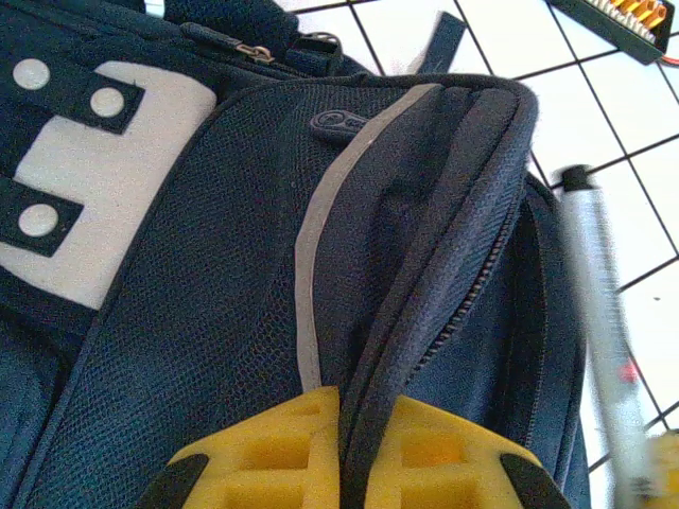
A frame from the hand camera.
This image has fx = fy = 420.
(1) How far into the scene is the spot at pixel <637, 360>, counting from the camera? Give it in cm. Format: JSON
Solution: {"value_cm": 33.6}
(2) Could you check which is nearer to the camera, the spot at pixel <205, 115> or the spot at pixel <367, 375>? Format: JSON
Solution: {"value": "spot at pixel <367, 375>"}
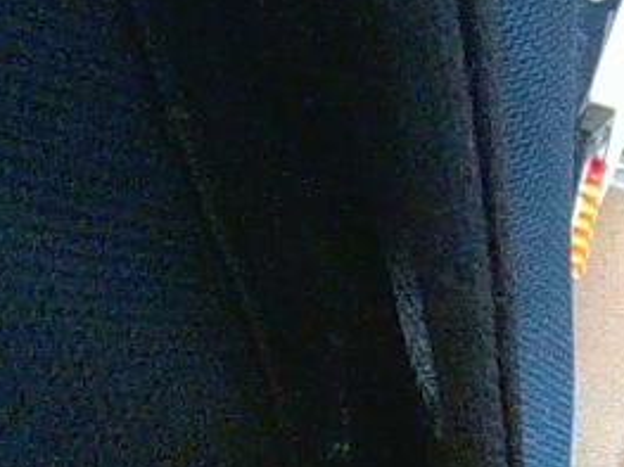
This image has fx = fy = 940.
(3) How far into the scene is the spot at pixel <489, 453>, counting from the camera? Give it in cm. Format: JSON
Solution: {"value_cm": 7.3}
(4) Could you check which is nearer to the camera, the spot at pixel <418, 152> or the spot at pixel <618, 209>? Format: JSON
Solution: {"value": "spot at pixel <418, 152>"}
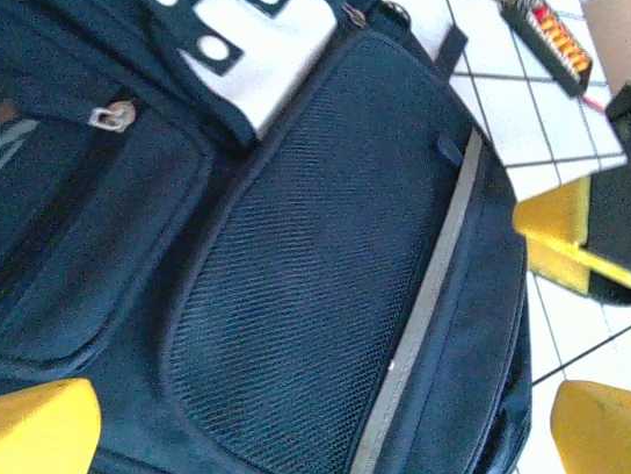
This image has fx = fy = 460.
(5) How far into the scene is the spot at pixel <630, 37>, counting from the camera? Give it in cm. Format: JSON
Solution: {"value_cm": 64.1}
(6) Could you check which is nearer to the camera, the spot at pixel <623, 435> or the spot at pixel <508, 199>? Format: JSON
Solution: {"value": "spot at pixel <623, 435>"}
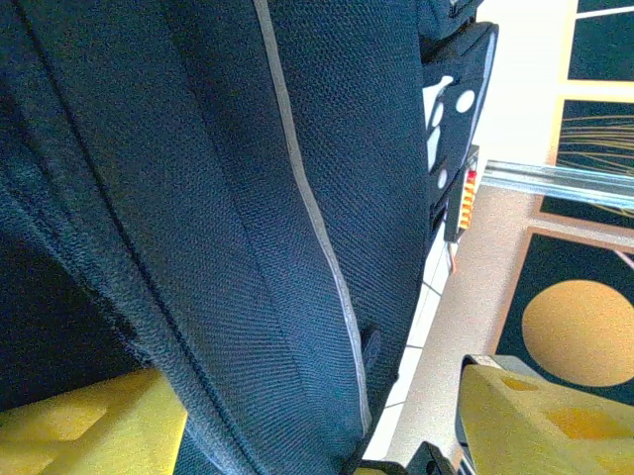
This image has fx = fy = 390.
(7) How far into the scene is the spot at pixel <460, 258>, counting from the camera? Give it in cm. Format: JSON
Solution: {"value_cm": 76.8}
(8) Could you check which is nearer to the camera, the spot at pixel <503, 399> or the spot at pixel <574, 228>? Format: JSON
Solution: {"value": "spot at pixel <503, 399>"}
